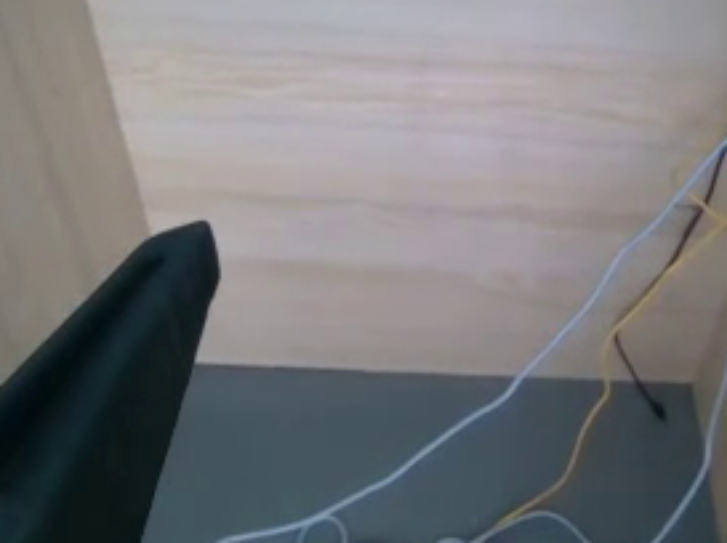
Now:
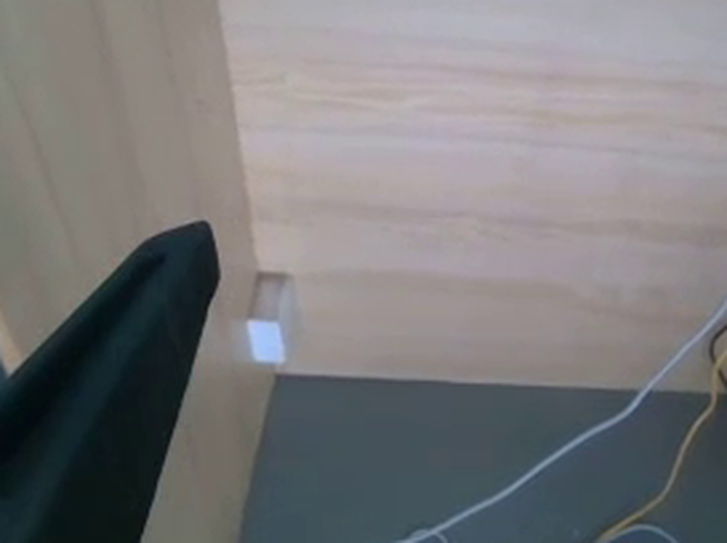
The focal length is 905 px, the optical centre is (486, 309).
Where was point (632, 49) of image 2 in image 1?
[496, 32]
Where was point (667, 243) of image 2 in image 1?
[559, 229]
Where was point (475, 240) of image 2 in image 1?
[367, 227]
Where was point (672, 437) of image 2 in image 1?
[571, 424]
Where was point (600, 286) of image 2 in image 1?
[498, 272]
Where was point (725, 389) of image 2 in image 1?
[630, 377]
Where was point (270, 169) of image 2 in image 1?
[155, 155]
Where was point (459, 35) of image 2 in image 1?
[323, 20]
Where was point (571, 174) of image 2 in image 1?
[453, 159]
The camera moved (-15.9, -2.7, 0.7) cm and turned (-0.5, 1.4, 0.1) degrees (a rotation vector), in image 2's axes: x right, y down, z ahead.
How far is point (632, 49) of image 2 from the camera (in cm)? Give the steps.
Match in image 1: (496, 32)
Lens distortion: small
Corrected for the turn = (496, 32) rotated by (0.5, -1.4, -0.1) degrees = (473, 23)
Disparity in x = 473 − 632 = -159 px
Pixels from centre = 473 − 486 = -13 px
Depth = (focal length × move right − pixels from centre × move ahead) ÷ disparity = (905 × (-15.9) − (-13) × 0.7) ÷ (-159) = (-14389.5 − (-9.1)) ÷ (-159) = -14380.4 ÷ (-159) = 90.4 cm
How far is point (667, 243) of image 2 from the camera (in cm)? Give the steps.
Match in image 1: (559, 229)
Lens distortion: small
Corrected for the turn = (559, 229) rotated by (0.5, -1.4, -0.1) degrees = (537, 221)
Disparity in x = 537 − 667 = -130 px
Pixels from centre = 537 − 486 = 51 px
Depth = (focal length × move right − pixels from centre × move ahead) ÷ disparity = (905 × (-15.9) − 51 × 0.7) ÷ (-130) = (-14389.5 − 35.7) ÷ (-130) = -14425.2 ÷ (-130) = 111.0 cm
